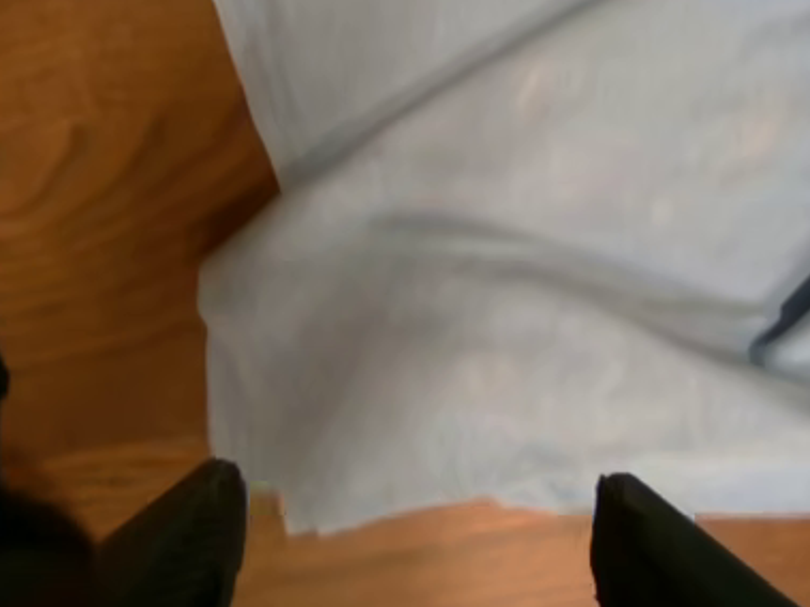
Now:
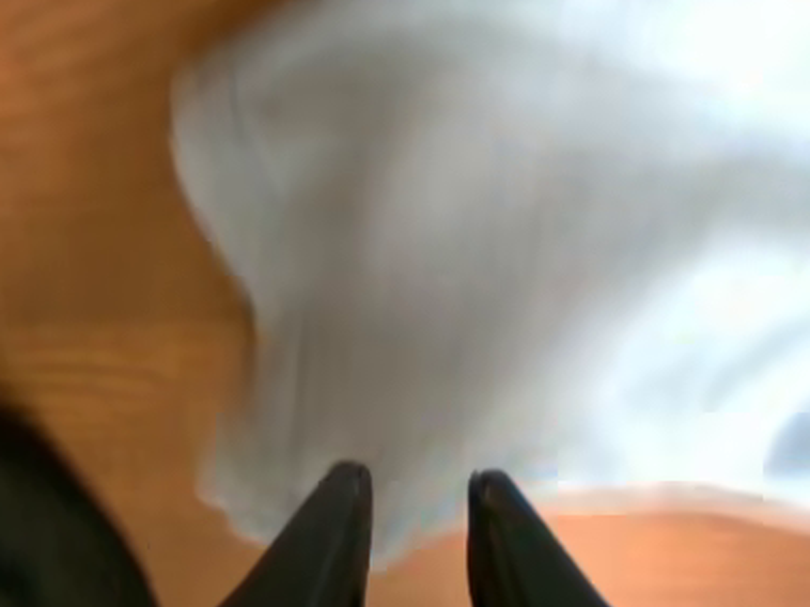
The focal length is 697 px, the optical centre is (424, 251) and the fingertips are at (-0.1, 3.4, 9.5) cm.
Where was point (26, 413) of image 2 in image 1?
[64, 508]
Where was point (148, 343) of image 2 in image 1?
[162, 443]
